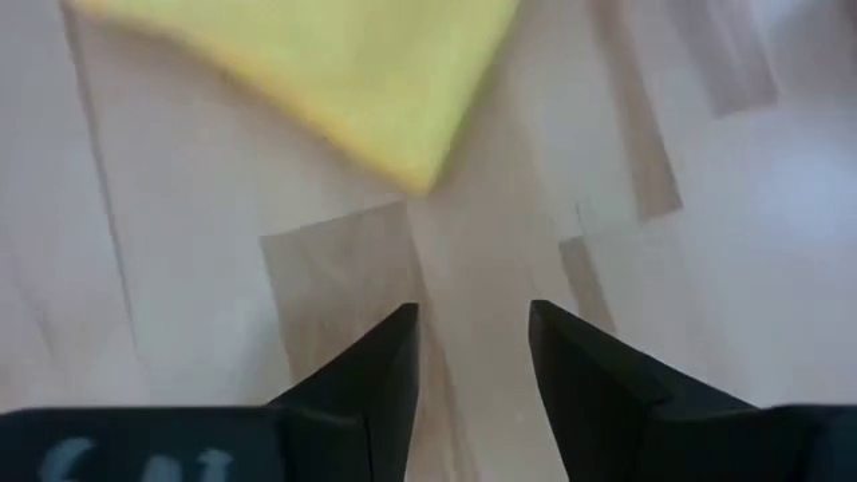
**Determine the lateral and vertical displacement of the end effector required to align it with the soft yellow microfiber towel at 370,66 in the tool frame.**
Adjust 0.030 m left and 0.062 m up.

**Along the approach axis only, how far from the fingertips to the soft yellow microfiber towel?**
0.050 m forward.

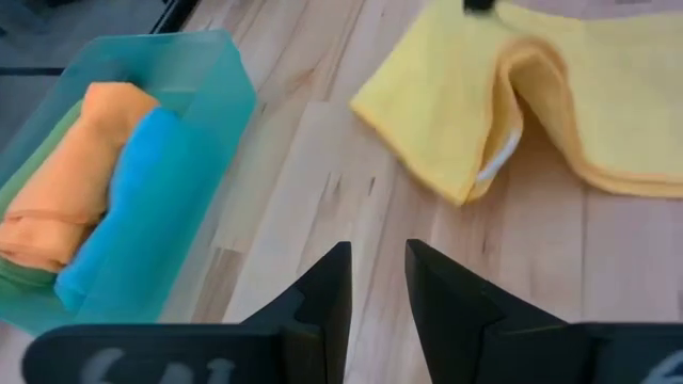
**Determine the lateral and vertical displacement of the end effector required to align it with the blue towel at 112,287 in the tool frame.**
Adjust 0.163 m left and 0.078 m down.

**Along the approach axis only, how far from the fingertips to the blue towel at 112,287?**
0.094 m forward.

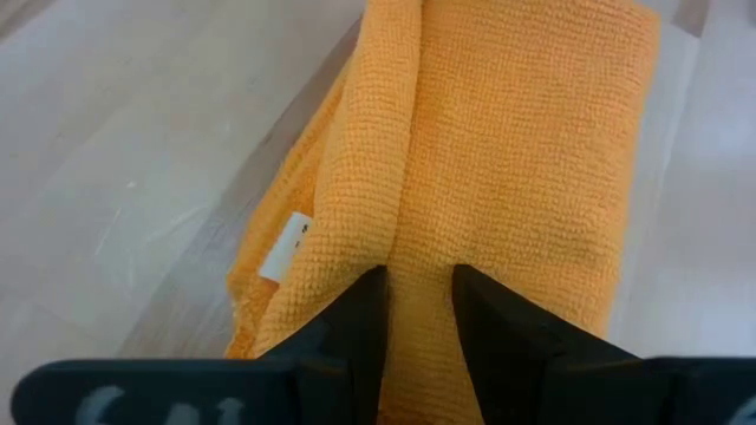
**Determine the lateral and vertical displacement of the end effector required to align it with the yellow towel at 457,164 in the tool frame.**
Adjust 0.011 m right and 0.032 m up.

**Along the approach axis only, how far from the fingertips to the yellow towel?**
0.010 m forward.

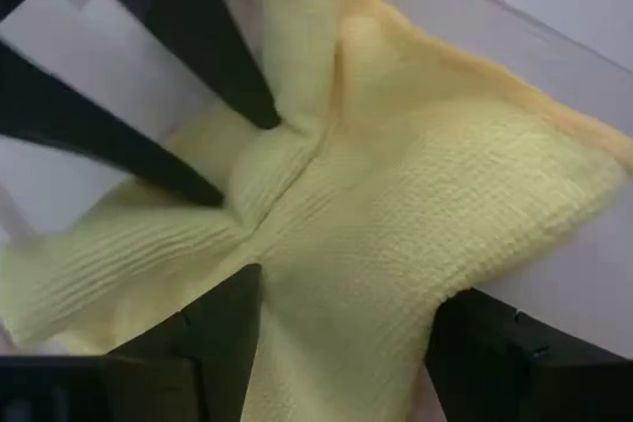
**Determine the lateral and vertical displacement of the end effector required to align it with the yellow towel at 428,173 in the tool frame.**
Adjust 0.024 m right and 0.029 m up.

